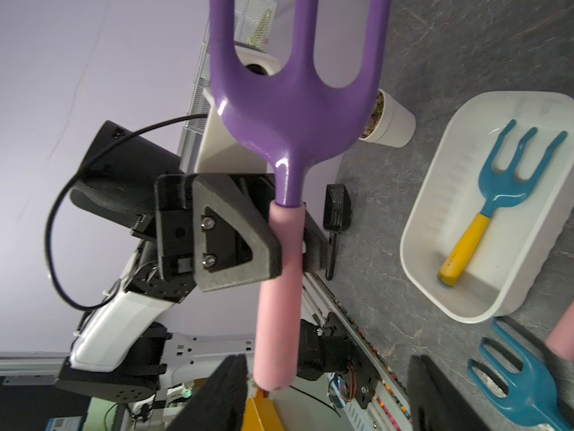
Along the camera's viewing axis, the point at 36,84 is 61.0 cm out.
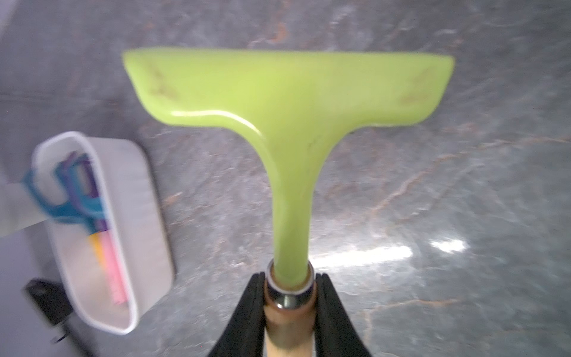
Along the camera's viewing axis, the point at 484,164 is 15.0 cm out.
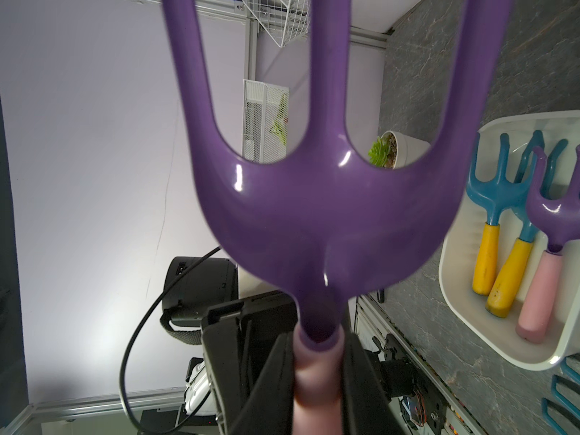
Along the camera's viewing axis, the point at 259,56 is 65.3 cm out.
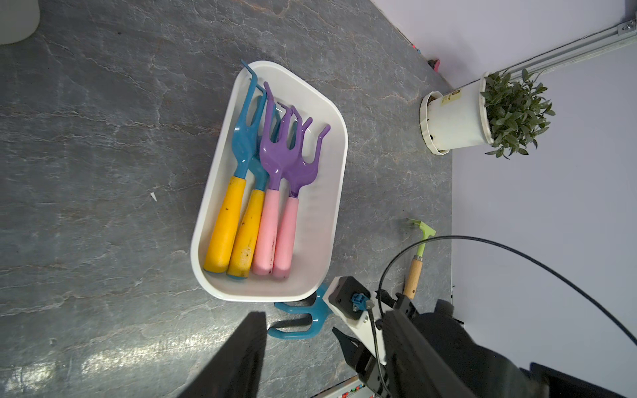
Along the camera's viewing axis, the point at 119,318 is 21.0 cm out.
